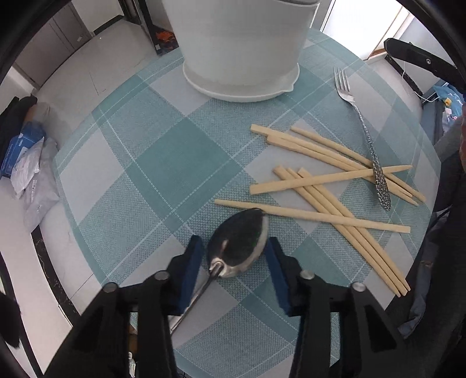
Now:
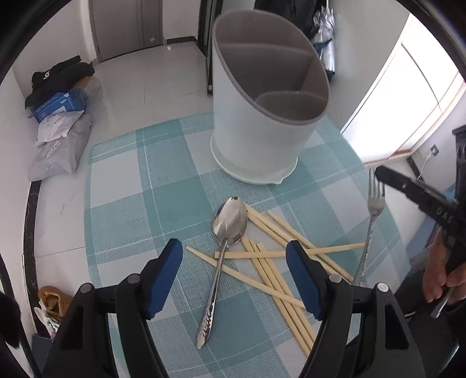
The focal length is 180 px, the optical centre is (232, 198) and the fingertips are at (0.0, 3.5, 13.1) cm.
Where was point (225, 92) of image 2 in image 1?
out of view
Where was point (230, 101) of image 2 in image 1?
out of view
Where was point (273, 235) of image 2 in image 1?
[313, 154]
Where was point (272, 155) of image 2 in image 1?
[273, 49]
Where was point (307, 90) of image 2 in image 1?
out of view
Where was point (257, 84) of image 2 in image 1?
out of view
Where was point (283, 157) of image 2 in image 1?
[287, 51]
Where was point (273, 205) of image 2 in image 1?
[294, 119]
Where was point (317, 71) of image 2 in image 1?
out of view
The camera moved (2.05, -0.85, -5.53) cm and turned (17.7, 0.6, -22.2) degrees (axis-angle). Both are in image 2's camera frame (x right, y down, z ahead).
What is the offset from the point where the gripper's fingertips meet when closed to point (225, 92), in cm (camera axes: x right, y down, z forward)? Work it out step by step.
Match in image 1: out of view, so can't triangulate
Estimated depth ≈ 12.3 cm
Right of the camera ≈ -0.6 cm
Down from the camera ≈ -8.3 cm
Offset = (right, down, depth) - fingertips = (-0.6, -8.3, 12.3) - (0.0, 3.5, 13.1) = (-0.6, -11.8, -0.8) cm
Would the fingertips close on that exact spot? no
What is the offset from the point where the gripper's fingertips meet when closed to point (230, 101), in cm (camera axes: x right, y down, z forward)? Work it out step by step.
Match in image 1: out of view, so can't triangulate
Estimated depth ≈ 12.6 cm
Right of the camera ≈ -0.1 cm
Down from the camera ≈ -7.6 cm
Offset = (right, down, depth) - fingertips = (-0.1, -7.6, 12.6) - (0.0, 3.5, 13.1) = (-0.1, -11.1, -0.5) cm
Would the fingertips close on that exact spot? no
